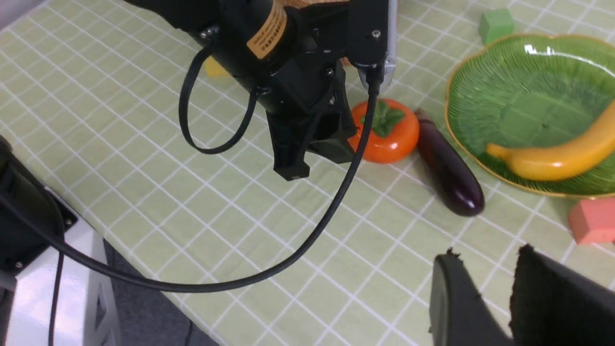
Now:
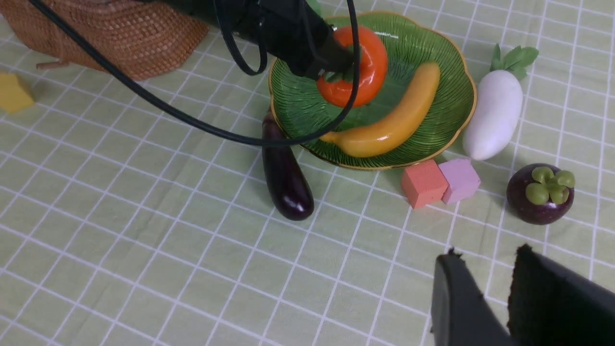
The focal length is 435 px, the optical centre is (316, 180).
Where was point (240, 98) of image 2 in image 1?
[411, 97]
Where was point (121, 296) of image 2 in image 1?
[272, 251]
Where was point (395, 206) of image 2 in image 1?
[556, 237]
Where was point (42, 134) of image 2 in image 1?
[233, 99]
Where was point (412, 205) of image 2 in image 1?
[576, 240]
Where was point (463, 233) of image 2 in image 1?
out of view
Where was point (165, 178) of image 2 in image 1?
hidden
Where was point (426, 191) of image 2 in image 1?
[599, 230]
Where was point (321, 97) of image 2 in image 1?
[495, 110]
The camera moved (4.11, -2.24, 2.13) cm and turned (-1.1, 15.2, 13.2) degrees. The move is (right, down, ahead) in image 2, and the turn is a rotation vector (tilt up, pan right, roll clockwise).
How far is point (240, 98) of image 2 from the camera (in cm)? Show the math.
Match in image 1: (411, 97)
Lens distortion: small
With the camera's turn undone = (411, 97) rotated by (1.1, -15.2, -13.2) degrees = (273, 84)
Disparity in x = 273 - 240 = 33 px
Pixels from centre = 273 - 316 = -43 px
Depth = (focal length * move right - pixels from centre * move ahead) / disparity = (435 * 4.11 - (-43) * 2.13) / 33 = (1787.85 - (-91.59)) / 33 = 1879.44 / 33 = 57.0 cm
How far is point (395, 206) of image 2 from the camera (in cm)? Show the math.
Match in image 1: (556, 237)
Lens distortion: small
With the camera's turn undone = (556, 237) rotated by (1.1, -15.2, -13.2) degrees = (427, 185)
Disparity in x = 427 - 395 = 32 px
Pixels from centre = 427 - 316 = 111 px
Depth = (focal length * move right - pixels from centre * move ahead) / disparity = (435 * 4.11 - 111 * 2.13) / 32 = (1787.85 - 236.43) / 32 = 1551.42 / 32 = 48.5 cm
